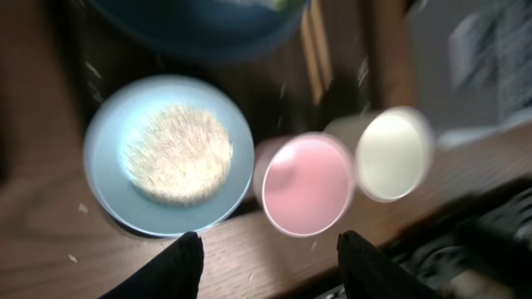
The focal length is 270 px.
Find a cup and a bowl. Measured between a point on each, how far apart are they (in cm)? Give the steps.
Cup: at (311, 182), depth ≈ 24.3 cm
Bowl: at (158, 219), depth ≈ 22.1 cm
Difference in the image plane ≈ 13.2 cm
Depth difference = 24.3 − 22.1 = 2.2 cm
Total distance = √(difference in the image plane² + depth difference²) = √(13.2² + 2.2²) = 13.4 cm
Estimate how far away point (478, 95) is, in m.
0.271
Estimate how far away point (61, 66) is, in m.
0.209
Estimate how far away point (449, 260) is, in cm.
35.7
